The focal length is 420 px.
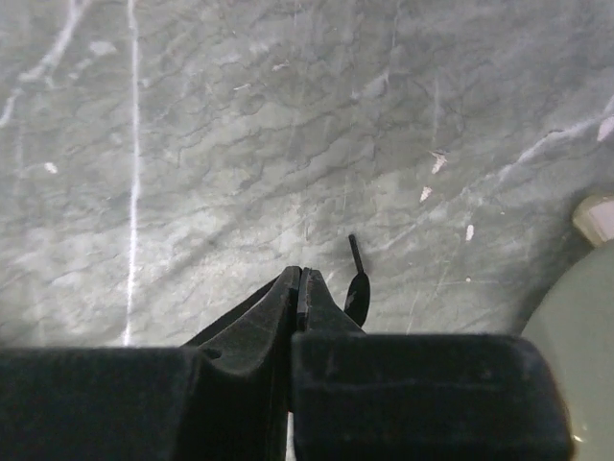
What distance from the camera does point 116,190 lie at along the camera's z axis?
180 mm

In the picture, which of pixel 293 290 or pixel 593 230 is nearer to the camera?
pixel 293 290

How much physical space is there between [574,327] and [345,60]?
5.71 inches

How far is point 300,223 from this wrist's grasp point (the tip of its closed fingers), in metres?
0.047

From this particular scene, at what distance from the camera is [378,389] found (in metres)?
0.032

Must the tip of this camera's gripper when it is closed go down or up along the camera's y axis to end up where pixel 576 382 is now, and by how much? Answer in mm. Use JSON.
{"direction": "down", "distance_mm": 44}

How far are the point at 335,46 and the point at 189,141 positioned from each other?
7.0cm

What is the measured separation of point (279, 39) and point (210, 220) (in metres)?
0.081

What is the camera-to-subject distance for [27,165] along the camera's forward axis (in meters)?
0.173

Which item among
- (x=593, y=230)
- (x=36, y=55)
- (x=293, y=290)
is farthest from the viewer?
(x=593, y=230)

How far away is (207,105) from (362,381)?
0.511 feet

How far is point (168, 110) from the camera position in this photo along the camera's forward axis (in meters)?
0.168

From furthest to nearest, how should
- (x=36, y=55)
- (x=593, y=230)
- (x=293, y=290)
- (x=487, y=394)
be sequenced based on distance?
(x=593, y=230)
(x=36, y=55)
(x=293, y=290)
(x=487, y=394)

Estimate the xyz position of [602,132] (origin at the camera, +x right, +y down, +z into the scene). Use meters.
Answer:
(0.134, -0.045, 0.182)

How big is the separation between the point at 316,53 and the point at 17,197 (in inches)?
5.46

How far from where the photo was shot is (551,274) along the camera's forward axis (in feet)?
0.695

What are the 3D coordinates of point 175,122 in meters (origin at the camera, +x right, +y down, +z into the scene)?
(-0.053, -0.044, 0.170)

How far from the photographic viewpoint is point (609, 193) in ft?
0.626

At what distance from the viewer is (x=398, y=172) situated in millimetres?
184

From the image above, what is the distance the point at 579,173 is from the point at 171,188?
7.36 inches

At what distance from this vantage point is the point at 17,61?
15.8 cm

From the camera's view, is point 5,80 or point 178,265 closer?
point 5,80

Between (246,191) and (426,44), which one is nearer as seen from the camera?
(426,44)

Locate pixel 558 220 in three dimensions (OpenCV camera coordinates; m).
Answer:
(0.124, -0.005, 0.199)

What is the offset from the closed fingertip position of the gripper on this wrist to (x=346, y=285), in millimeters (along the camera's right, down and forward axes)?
(21, 9, 57)

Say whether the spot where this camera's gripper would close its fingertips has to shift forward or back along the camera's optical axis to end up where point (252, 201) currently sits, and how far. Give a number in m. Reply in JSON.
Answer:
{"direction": "forward", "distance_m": 0.036}

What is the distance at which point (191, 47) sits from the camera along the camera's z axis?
15.9 centimetres
